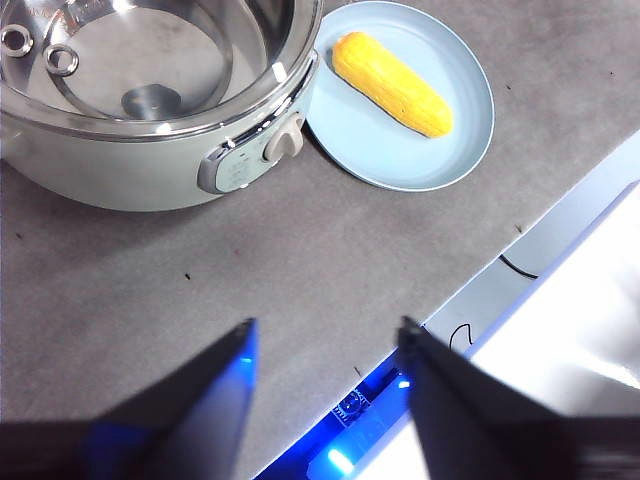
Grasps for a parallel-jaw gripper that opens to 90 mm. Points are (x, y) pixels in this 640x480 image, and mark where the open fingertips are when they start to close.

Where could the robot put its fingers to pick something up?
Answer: [[380, 110], [413, 67]]

